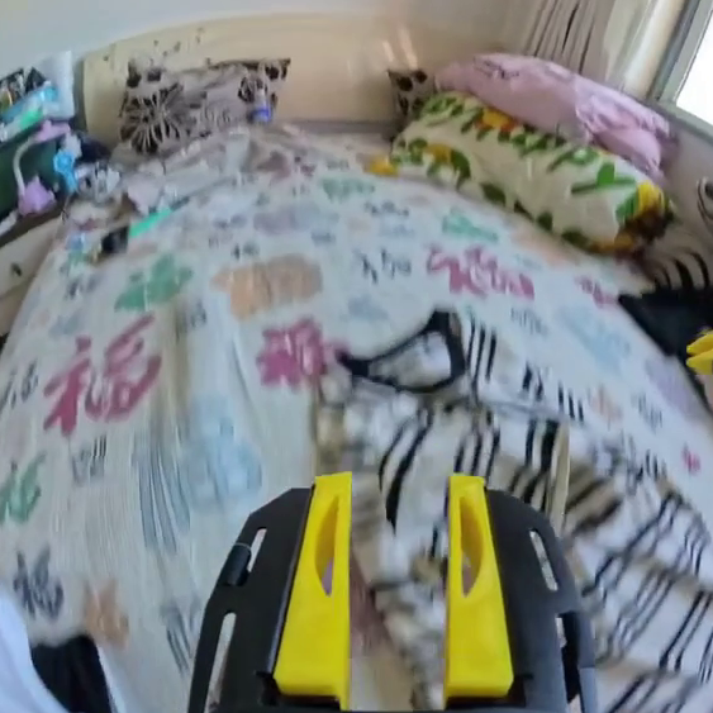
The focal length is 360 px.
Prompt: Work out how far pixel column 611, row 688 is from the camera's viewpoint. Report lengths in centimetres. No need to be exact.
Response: About 20 cm.

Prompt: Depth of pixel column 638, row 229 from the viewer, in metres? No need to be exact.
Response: About 0.97 m.

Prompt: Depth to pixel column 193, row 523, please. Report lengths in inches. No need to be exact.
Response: About 13 in.

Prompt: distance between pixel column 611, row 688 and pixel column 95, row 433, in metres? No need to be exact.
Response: About 0.72 m.

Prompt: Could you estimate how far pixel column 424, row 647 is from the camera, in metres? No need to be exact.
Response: About 0.25 m.

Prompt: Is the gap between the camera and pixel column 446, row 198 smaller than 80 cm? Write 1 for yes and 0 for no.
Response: 0

